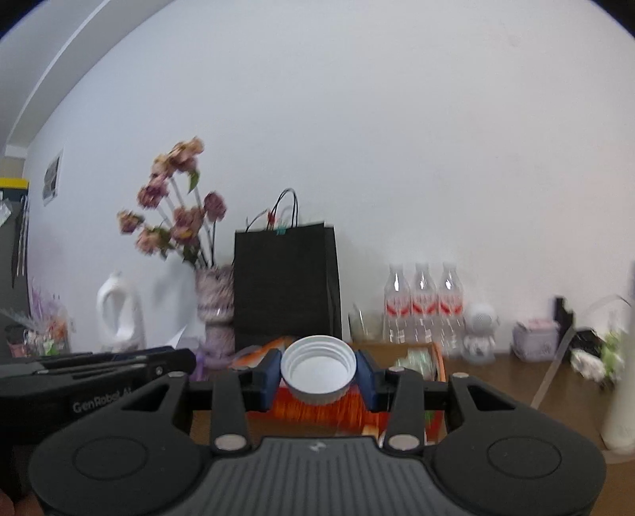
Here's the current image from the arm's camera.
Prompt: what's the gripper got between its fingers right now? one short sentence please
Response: It's holding a round white plastic cap.

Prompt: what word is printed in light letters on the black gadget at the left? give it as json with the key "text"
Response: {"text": "GEN"}

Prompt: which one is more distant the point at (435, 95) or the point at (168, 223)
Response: The point at (168, 223).

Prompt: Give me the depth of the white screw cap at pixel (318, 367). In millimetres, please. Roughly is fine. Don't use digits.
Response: One hundred forty millimetres.

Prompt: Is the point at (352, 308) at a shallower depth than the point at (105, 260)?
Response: Yes.

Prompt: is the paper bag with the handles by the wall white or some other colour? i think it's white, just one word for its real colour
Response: black

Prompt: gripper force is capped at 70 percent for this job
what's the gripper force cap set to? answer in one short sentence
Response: The gripper force is capped at 70 percent.

